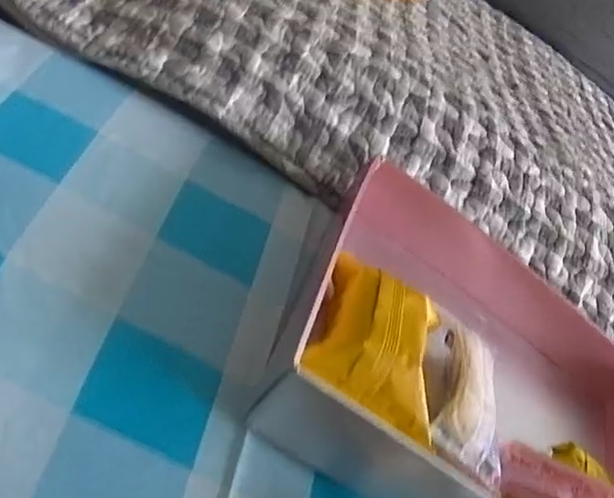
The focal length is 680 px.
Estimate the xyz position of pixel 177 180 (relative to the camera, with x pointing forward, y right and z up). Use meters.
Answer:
(0.375, -0.071, 0.039)

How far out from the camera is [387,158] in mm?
414

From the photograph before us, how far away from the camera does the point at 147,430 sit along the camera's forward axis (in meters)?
0.264

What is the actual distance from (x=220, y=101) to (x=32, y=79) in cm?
11.2

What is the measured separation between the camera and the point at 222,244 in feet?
1.181

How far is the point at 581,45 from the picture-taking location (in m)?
0.848

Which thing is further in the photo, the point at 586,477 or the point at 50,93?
the point at 50,93

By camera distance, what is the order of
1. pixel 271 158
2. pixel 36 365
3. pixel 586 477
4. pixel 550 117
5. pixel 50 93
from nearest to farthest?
1. pixel 36 365
2. pixel 586 477
3. pixel 50 93
4. pixel 271 158
5. pixel 550 117

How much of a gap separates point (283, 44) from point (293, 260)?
0.519 ft

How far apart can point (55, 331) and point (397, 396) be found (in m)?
0.149

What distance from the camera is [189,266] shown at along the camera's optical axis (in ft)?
1.106

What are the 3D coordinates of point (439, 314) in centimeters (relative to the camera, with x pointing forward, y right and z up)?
(37.3, 7.3, -3.5)

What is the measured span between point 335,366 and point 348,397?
15mm

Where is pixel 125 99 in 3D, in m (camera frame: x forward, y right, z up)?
(0.398, -0.106, 0.094)

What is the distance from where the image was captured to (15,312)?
266mm

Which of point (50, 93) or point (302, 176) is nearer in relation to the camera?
point (50, 93)

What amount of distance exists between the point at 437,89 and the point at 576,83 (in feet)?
1.263

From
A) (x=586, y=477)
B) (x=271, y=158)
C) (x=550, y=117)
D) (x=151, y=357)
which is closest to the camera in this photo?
(x=151, y=357)

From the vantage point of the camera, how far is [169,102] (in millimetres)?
418

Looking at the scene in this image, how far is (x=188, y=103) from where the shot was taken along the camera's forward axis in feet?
1.402

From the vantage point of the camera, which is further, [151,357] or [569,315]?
[569,315]

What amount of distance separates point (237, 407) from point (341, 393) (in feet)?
0.178

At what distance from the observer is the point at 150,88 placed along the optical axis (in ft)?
1.376
